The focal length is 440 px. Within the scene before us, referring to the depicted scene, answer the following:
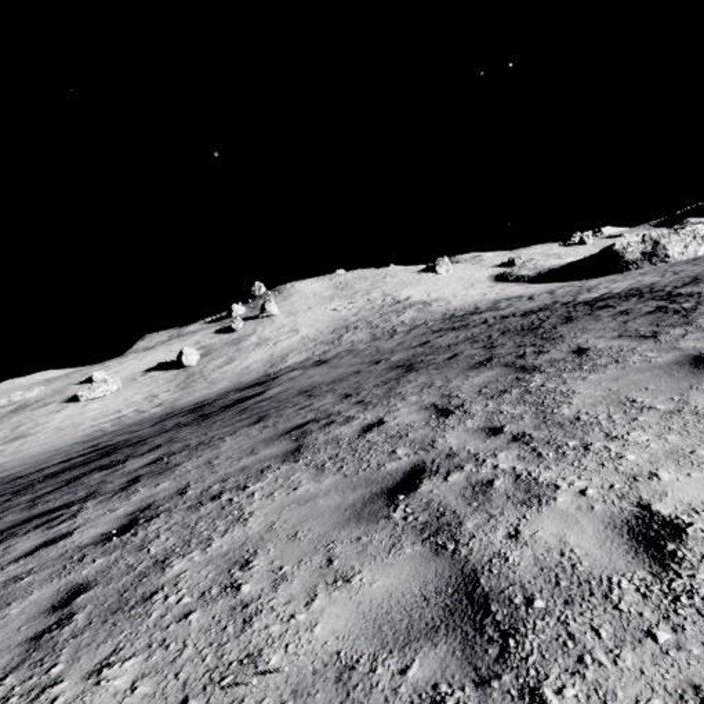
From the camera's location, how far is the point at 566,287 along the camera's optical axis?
105 feet

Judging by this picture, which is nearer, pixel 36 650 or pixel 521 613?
pixel 521 613

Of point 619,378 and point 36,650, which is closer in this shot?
point 36,650

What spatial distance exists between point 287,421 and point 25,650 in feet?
19.7

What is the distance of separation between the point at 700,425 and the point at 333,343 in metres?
38.3

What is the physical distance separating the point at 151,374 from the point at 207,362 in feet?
19.8

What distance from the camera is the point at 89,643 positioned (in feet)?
9.05

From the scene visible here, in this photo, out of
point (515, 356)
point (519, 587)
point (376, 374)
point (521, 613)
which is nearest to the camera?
point (521, 613)

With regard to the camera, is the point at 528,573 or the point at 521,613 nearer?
the point at 521,613

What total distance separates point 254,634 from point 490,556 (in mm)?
1440

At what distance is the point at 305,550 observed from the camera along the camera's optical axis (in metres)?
3.25

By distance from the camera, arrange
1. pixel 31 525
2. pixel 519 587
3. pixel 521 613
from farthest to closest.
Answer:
1. pixel 31 525
2. pixel 519 587
3. pixel 521 613

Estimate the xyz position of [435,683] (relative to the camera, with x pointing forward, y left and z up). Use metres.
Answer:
(1.90, -0.36, -1.43)

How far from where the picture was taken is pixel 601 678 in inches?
68.6

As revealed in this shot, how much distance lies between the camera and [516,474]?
364cm

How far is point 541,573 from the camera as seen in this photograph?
94.9 inches

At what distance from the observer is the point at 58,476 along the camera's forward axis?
10.9m

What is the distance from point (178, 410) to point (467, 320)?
59.5ft

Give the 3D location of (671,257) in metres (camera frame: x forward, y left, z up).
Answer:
(56.99, -41.29, 12.10)

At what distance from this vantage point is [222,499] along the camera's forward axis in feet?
15.9

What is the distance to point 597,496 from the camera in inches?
119

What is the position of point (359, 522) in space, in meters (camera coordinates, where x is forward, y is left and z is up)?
(3.47, -0.06, -1.35)

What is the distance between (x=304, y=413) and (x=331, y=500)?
5.30 metres
